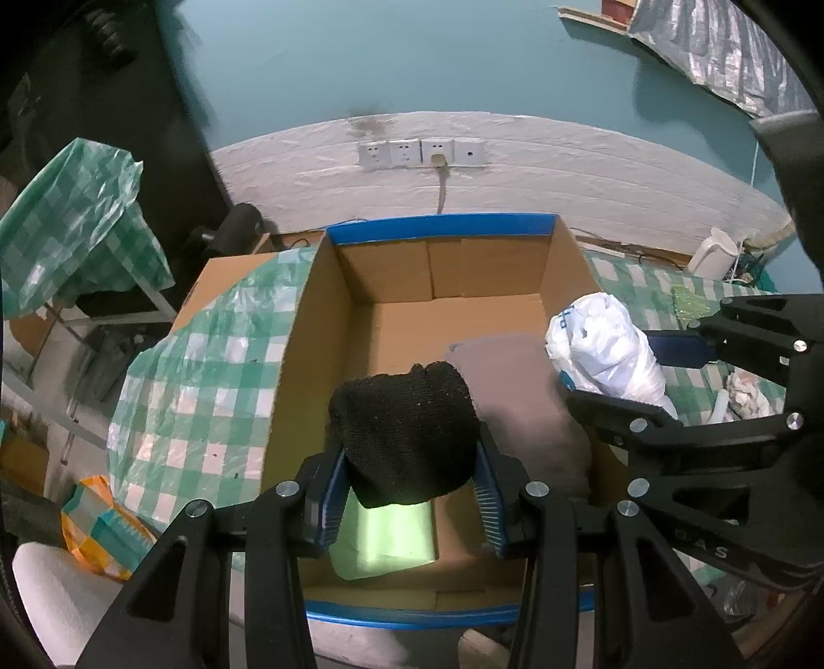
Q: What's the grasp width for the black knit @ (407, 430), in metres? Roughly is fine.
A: Roughly 0.05 metres
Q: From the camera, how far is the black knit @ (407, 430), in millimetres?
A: Roughly 100 millimetres
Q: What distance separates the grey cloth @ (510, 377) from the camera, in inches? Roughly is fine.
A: Roughly 10 inches
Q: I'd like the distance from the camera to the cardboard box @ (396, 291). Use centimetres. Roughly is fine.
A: Roughly 35 centimetres
